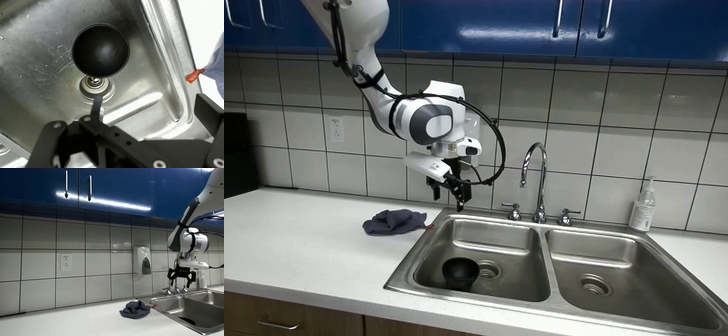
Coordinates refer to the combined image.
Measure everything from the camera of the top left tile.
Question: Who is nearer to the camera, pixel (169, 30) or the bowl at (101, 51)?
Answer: Pixel (169, 30).

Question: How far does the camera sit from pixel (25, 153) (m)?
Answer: ~0.403 metres.

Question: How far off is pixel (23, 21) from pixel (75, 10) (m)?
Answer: ~0.111 metres.

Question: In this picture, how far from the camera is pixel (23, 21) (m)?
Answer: ~0.363 metres.

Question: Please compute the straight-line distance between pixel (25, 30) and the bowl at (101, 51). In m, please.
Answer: ~0.167 metres.

